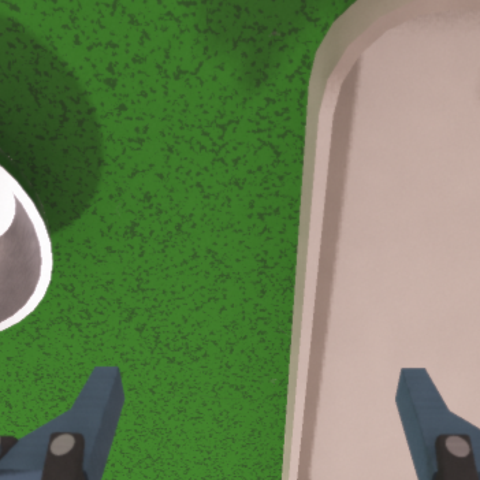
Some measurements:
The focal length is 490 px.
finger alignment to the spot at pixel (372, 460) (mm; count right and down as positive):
(64, 166)
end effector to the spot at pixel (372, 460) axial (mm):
87
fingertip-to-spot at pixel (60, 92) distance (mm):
113
